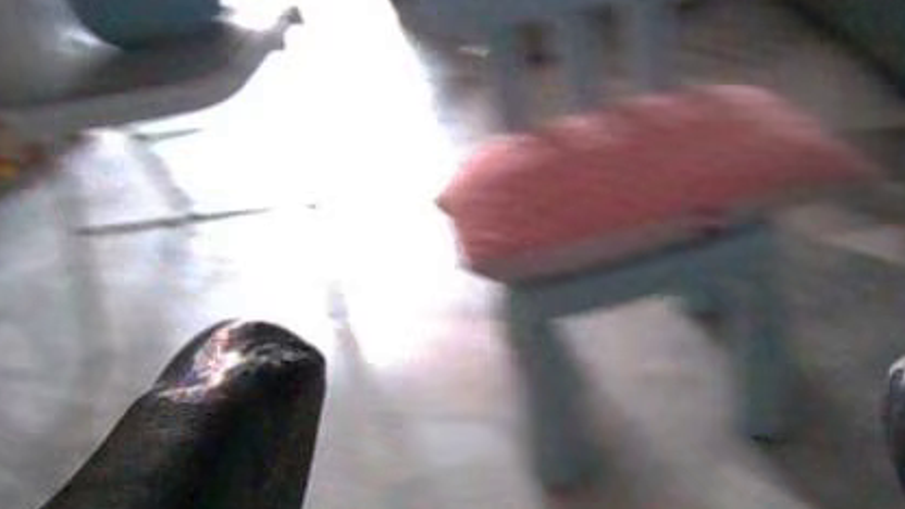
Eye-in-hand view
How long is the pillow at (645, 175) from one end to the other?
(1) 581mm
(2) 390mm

(2)

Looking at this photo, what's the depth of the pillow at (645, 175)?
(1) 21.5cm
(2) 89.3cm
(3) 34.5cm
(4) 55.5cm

(2)

